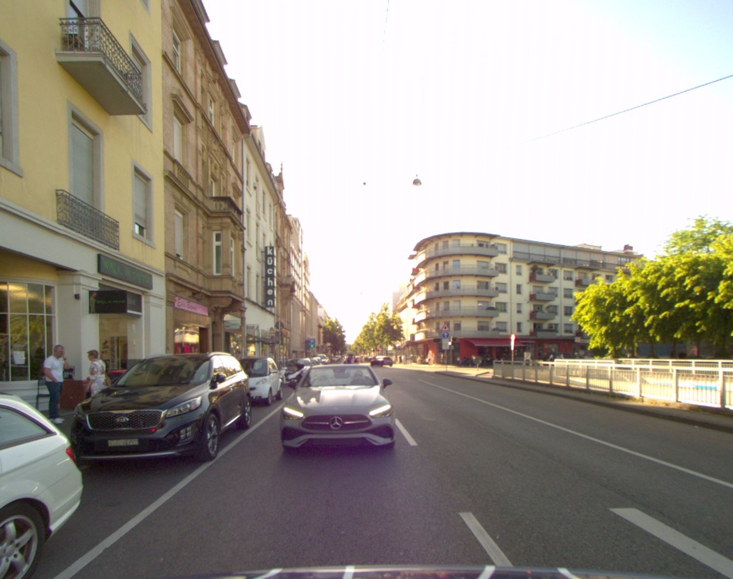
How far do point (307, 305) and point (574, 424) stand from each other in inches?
2333

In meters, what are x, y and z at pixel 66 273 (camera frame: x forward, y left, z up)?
(9.90, 7.22, 0.38)

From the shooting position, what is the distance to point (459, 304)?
192 feet

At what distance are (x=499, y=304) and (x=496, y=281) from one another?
131 inches

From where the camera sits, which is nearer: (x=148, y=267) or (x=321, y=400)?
(x=321, y=400)

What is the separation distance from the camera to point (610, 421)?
9.99m

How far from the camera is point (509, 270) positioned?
61.9 metres

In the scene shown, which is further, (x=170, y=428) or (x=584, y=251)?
(x=584, y=251)

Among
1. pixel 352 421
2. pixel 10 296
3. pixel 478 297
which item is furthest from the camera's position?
pixel 478 297

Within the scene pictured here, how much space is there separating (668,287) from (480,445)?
966 inches

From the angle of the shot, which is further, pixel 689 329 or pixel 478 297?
pixel 478 297

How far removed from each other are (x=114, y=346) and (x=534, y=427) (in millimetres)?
13655

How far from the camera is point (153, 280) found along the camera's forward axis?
14.3 metres

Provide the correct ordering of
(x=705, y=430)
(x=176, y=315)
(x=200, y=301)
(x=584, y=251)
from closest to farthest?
(x=705, y=430) → (x=176, y=315) → (x=200, y=301) → (x=584, y=251)

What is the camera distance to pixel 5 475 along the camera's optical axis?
2.62 m

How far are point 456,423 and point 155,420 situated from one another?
21.8ft

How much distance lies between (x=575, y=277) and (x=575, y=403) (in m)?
60.8

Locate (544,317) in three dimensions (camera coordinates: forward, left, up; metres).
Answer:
(62.47, -26.28, -4.39)

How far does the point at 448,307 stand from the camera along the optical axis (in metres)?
59.0

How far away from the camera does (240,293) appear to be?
71.4 ft

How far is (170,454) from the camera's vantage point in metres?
5.11

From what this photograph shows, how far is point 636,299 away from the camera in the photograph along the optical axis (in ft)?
89.6

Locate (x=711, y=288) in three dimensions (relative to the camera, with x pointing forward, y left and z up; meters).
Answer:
(23.46, -18.64, -0.08)
